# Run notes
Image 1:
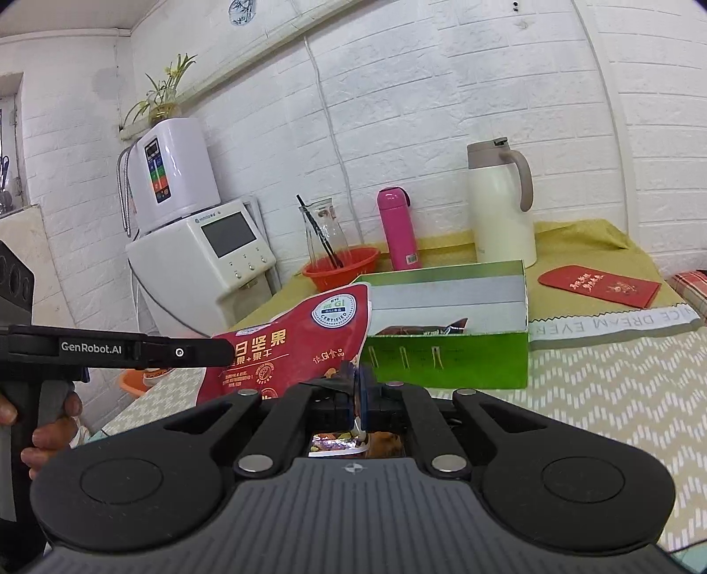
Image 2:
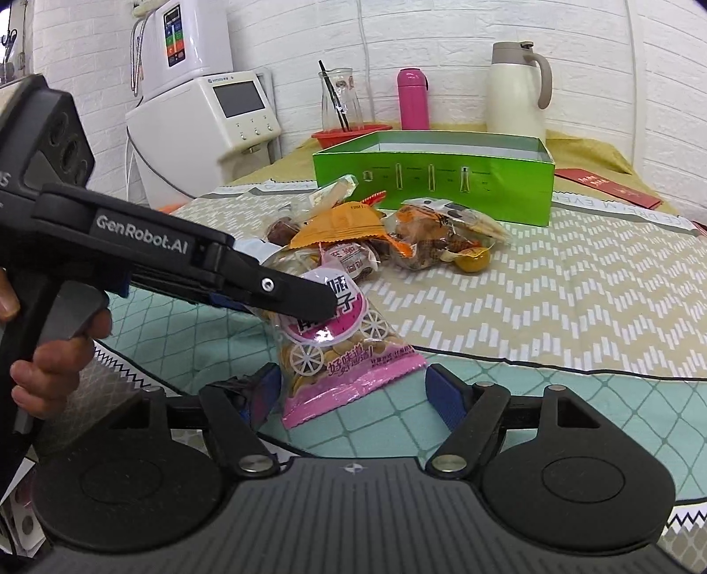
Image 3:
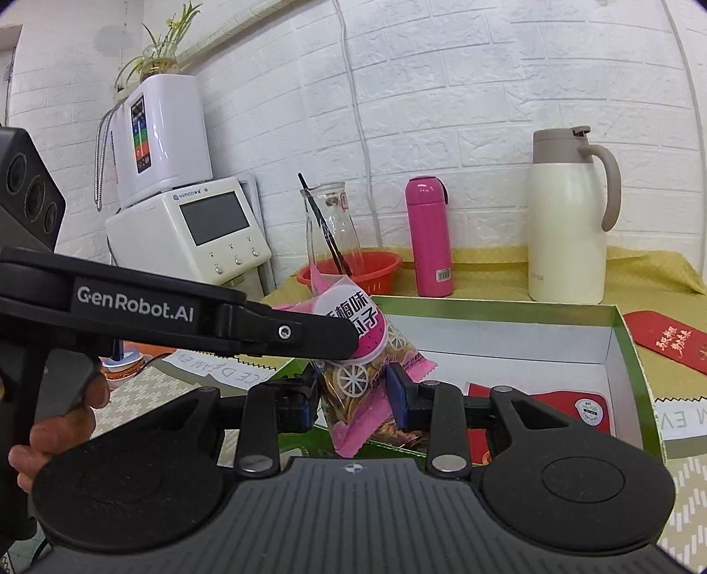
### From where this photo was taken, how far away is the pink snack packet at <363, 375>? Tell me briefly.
Estimated at 5.2 inches.

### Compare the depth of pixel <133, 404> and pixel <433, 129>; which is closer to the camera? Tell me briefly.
That's pixel <133, 404>.

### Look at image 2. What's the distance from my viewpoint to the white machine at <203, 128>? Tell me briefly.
About 27.0 inches.

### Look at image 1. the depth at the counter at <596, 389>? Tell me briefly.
That's 9.7 inches.

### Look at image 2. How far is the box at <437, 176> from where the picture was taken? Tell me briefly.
It's roughly 12.8 inches from the lens.

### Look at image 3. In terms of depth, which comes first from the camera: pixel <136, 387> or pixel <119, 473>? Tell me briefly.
That would be pixel <119, 473>.

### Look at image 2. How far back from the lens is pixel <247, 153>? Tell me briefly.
Somewhere near 31.4 inches.

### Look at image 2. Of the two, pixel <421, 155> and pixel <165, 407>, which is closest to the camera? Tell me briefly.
Pixel <165, 407>, I think.

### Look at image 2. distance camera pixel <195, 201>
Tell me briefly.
I'd say 21.8 inches.

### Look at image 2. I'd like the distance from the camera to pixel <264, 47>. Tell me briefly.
Somewhere near 29.0 inches.

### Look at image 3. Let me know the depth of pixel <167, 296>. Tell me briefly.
3.0 inches, roughly.

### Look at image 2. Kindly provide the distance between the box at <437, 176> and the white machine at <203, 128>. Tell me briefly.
Just about 25.3 inches.

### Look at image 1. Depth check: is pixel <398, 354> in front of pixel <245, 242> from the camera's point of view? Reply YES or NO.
YES.

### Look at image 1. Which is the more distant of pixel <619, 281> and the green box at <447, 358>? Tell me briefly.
Pixel <619, 281>, it's more distant.

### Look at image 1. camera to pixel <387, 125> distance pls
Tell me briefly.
27.4 inches or so.

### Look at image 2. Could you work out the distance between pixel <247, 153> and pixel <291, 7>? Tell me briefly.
~17.6 inches

